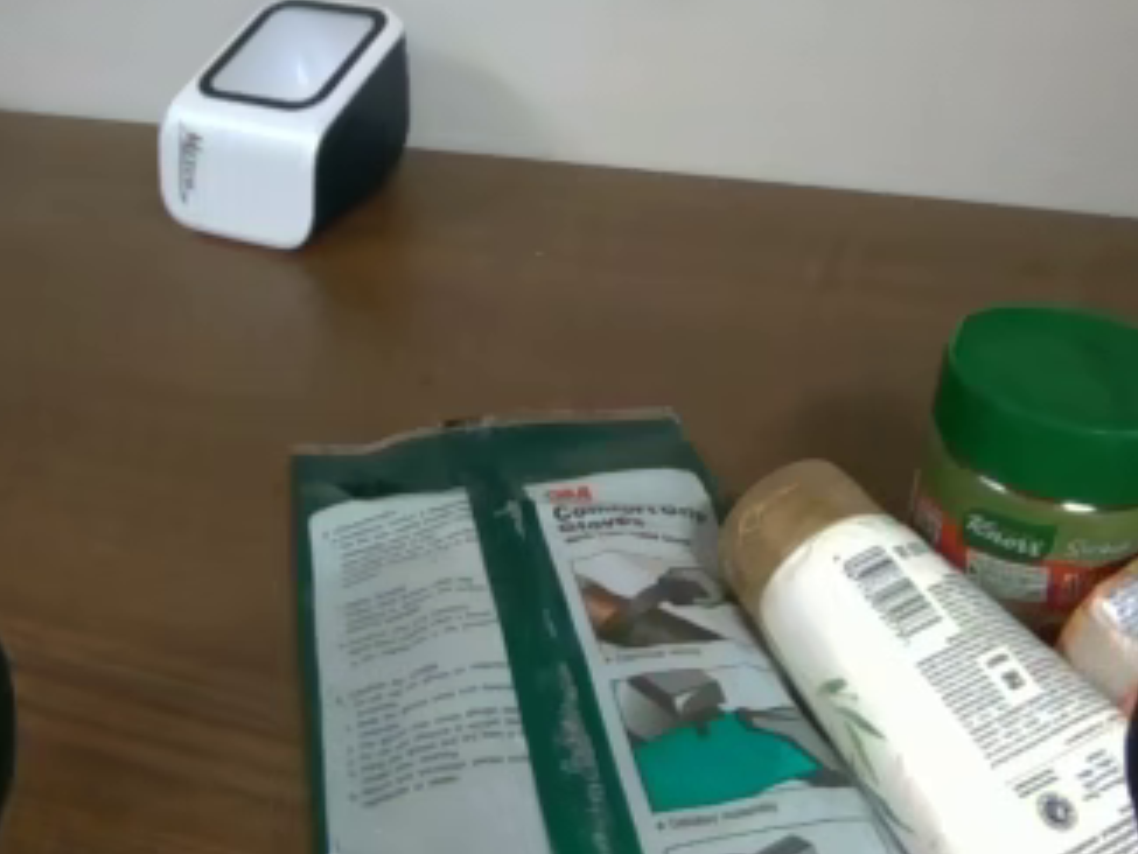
### Sweeping the white barcode scanner closer to the ribbed green lid: fingers go on which side of the white barcode scanner, right or left, in the camera view?
left

### Scanning the photo from top to bottom, which of the ribbed green lid or the white barcode scanner would you reach first?
the white barcode scanner

### Would someone be mistaken to describe the ribbed green lid as smaller than the white barcode scanner?
no

### To crop this photo so the white barcode scanner is cut out but the ribbed green lid stays in, which side should be trimmed: left or right?
left

### Printing this photo line by line beginning at the top, would the ribbed green lid start printing earlier than the white barcode scanner?
no

### Claim one says the white barcode scanner is the smaller object; claim two says the ribbed green lid is the smaller object. Which is right, claim one or claim two?
claim two

